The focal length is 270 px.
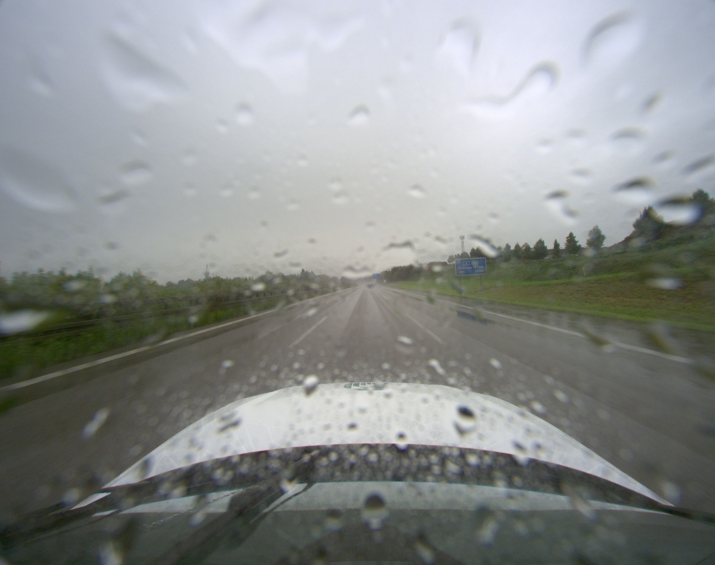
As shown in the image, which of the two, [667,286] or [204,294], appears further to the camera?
[667,286]

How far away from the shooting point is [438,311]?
31725 mm

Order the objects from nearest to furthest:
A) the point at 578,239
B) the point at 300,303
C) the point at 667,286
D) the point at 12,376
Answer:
the point at 12,376
the point at 667,286
the point at 300,303
the point at 578,239

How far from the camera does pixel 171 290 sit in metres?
12.4

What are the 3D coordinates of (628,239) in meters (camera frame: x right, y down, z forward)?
(61.58, -9.40, 61.95)

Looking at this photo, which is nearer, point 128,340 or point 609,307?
point 128,340

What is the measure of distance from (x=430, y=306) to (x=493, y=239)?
33.7 feet

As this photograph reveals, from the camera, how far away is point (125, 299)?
25.5ft

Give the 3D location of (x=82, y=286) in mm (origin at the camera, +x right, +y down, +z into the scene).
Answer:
(-6893, 125, 6575)

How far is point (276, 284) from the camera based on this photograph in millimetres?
21664

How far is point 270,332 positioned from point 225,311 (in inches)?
205

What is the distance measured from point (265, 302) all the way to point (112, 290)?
404 inches

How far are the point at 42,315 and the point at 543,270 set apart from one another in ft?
186

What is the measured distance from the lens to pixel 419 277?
32.3 meters

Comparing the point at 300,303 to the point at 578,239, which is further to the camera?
the point at 578,239

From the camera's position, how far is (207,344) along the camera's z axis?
22.7ft

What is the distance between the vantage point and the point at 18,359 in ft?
16.0

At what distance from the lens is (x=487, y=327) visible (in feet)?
101

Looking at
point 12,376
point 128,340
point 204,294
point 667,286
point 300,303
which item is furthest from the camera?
point 300,303

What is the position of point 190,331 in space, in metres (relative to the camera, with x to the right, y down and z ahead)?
(-5.96, 1.72, 9.26)

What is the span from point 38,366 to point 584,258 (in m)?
58.3

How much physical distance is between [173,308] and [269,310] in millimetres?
6106

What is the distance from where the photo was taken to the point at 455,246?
102 ft
